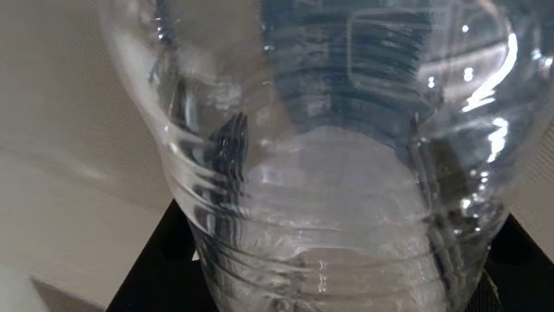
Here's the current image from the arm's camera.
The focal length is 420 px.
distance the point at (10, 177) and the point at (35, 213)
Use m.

0.026 m

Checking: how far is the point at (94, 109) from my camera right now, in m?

0.180 m

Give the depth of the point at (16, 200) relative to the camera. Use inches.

9.8 in

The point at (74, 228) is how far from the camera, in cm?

23.6 cm

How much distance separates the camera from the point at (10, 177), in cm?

23.5 cm

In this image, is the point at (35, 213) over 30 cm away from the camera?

No

